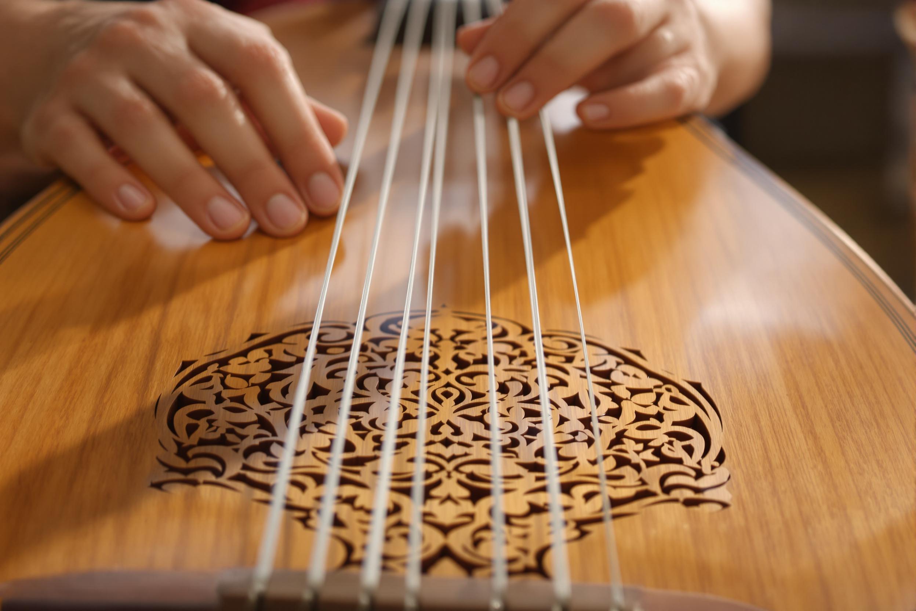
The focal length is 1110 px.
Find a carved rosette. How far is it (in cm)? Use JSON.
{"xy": [459, 479], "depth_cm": 23.1}
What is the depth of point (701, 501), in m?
0.231
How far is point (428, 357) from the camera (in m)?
0.264
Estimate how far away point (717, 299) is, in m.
0.287
